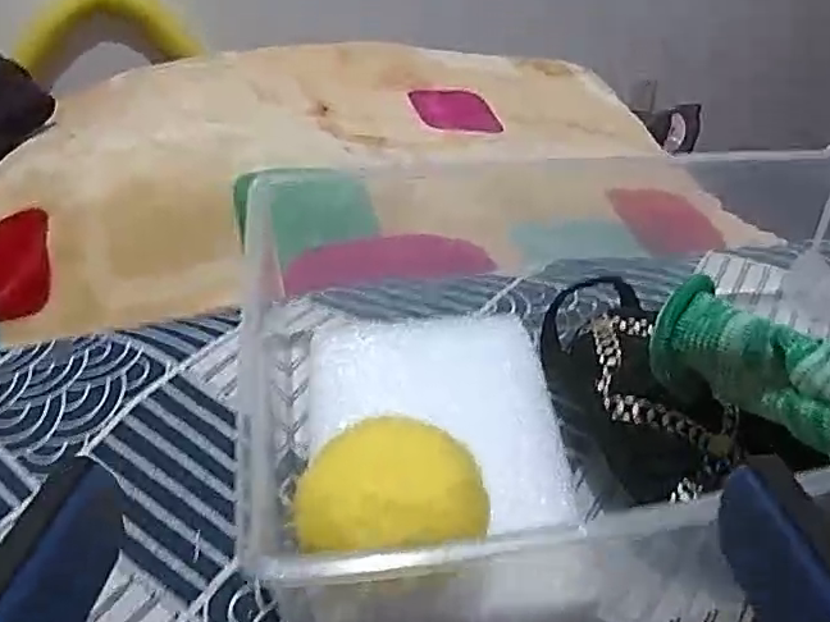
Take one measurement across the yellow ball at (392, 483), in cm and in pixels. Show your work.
Real span ~ 4.7 cm
Endpoints: (291, 490), (482, 478)
Apparent span = sqrt((482 - 291)**2 + (490 - 478)**2) = 191 px
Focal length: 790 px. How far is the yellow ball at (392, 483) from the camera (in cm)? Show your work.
Distance from the camera = focal length * real span / apparent span = 790 * 4.7 / 191 = 19.4 cm
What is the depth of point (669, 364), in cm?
23.7
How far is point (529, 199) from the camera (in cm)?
30.2
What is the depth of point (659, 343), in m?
0.237
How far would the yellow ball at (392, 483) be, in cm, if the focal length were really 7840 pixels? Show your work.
Distance from the camera = focal length * real span / apparent span = 7840 * 4.7 / 191 = 192.9 cm
